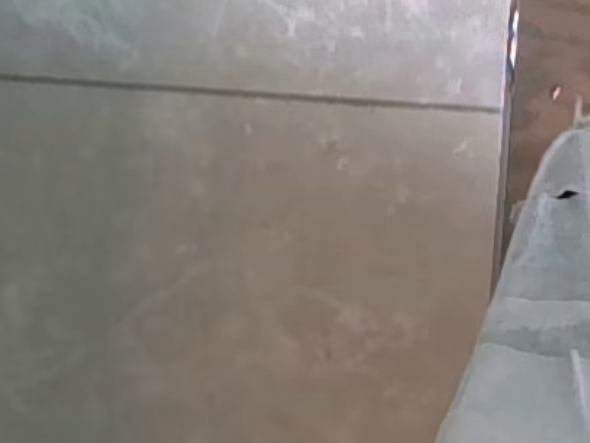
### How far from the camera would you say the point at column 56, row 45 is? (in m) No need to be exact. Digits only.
0.64

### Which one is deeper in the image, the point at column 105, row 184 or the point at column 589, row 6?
point at column 105, row 184

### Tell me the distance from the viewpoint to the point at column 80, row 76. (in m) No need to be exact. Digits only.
0.64

